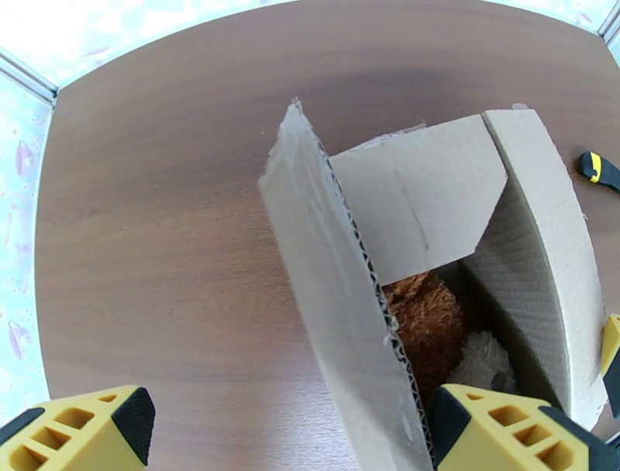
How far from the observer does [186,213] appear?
13.55 inches

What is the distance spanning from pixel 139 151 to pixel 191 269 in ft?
0.562

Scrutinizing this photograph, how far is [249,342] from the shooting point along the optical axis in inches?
12.42

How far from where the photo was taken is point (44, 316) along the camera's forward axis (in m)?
0.367

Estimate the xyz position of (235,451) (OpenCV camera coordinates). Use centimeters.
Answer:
(-6.5, 23.1, 30.3)

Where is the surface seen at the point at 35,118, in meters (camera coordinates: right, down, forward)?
(-0.504, -0.243, 0.434)

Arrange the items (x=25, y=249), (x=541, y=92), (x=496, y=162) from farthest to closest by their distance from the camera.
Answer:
(x=25, y=249), (x=541, y=92), (x=496, y=162)

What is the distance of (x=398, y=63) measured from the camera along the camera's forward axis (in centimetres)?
32.9

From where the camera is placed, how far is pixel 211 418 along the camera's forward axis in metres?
0.311

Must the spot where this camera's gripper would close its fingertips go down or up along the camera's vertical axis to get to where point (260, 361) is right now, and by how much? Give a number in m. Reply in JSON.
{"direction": "down", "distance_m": 0.070}

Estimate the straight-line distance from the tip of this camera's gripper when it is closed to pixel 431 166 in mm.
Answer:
122

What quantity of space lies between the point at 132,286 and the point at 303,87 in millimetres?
301

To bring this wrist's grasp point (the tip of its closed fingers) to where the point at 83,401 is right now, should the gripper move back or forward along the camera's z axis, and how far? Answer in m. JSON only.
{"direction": "back", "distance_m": 0.020}

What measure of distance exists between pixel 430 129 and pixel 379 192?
0.149 feet

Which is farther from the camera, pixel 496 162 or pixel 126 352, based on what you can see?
pixel 126 352

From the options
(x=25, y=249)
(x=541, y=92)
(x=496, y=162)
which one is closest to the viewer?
(x=496, y=162)

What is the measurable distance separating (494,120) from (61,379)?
1.863ft

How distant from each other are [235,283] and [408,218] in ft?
0.717

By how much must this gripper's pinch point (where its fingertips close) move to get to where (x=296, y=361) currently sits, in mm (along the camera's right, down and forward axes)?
(0, 67, 216)

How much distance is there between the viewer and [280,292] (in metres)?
0.316

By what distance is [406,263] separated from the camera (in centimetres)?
14.3

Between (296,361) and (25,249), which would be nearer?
(296,361)

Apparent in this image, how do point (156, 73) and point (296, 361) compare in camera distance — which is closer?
point (296, 361)

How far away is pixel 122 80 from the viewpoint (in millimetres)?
395

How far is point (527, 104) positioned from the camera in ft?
0.973

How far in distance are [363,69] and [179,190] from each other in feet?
0.835

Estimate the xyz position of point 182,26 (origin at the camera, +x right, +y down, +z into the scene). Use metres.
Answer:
(-0.183, -0.356, 0.420)
